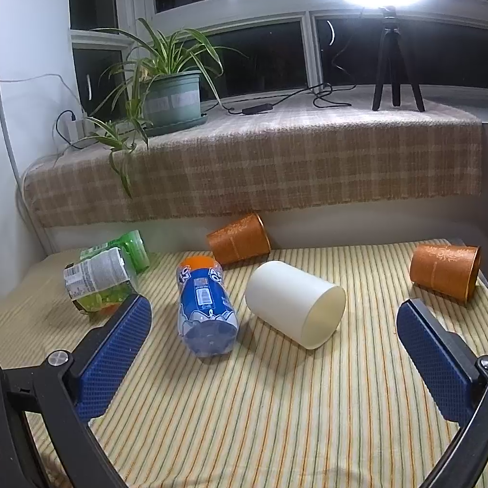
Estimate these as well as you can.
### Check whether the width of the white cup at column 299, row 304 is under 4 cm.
nope

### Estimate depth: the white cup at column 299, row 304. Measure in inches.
10.7 in

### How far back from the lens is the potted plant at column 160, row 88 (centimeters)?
52.2 cm

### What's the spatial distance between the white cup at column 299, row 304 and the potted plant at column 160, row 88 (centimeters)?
47.8 cm

